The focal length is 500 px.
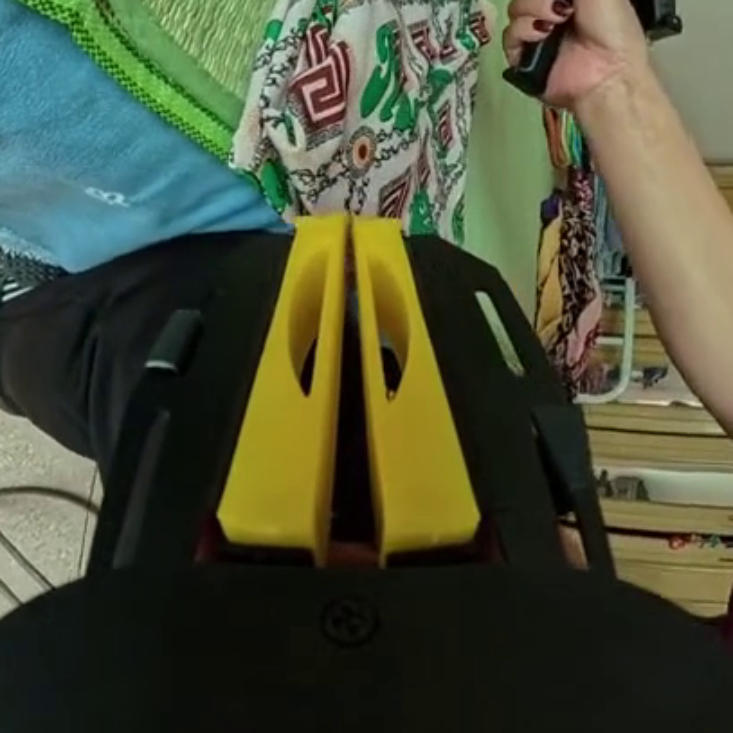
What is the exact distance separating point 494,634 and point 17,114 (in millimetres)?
246

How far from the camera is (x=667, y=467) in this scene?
218.1 centimetres

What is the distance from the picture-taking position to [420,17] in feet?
1.262

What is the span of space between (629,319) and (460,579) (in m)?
2.462

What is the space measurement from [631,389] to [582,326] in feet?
3.947

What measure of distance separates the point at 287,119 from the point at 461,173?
0.380m

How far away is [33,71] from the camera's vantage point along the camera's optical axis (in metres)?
0.158

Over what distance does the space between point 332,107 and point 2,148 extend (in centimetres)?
17.9

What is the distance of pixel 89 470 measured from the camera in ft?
3.206

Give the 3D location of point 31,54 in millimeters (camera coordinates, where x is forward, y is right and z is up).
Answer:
(152, -141, 120)

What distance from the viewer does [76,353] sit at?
31.7cm

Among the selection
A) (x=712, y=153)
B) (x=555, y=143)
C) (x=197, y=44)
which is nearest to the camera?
(x=197, y=44)

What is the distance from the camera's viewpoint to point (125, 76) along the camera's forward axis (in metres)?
0.175

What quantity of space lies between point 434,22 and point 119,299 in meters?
0.394

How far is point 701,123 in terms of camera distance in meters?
1.840

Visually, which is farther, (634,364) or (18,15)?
(634,364)

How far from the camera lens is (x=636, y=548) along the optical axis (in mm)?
2149

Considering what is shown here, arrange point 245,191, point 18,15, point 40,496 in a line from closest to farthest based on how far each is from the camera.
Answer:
1. point 18,15
2. point 245,191
3. point 40,496

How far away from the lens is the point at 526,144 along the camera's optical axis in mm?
1032

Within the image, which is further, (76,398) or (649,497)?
(649,497)

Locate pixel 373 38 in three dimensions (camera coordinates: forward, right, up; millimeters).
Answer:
(273, 6, 205)

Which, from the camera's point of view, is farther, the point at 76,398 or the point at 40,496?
the point at 40,496

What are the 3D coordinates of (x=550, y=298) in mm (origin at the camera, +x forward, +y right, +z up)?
(1248, 474, 161)
